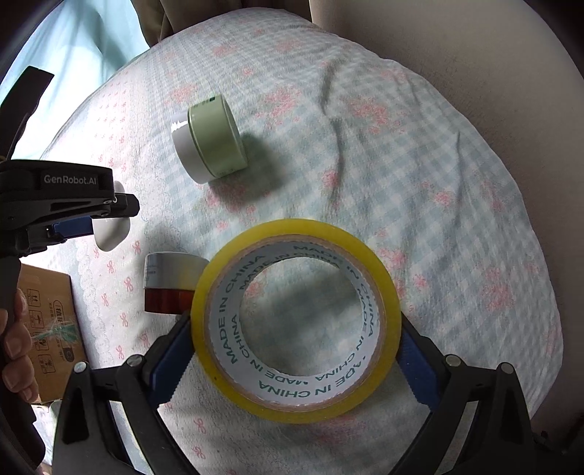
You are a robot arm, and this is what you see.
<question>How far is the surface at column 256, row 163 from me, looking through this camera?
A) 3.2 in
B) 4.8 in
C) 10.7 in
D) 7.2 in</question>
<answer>D) 7.2 in</answer>
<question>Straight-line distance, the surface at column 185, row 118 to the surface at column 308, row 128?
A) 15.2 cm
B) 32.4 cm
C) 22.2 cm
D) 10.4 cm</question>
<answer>D) 10.4 cm</answer>
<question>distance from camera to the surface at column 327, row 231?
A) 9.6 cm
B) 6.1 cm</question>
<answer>A) 9.6 cm</answer>
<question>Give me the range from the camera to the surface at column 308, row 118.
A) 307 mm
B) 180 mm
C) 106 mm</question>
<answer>B) 180 mm</answer>
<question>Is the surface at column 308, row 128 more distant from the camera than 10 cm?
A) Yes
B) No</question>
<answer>A) Yes</answer>
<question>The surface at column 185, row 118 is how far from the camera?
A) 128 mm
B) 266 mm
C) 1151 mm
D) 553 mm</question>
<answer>A) 128 mm</answer>
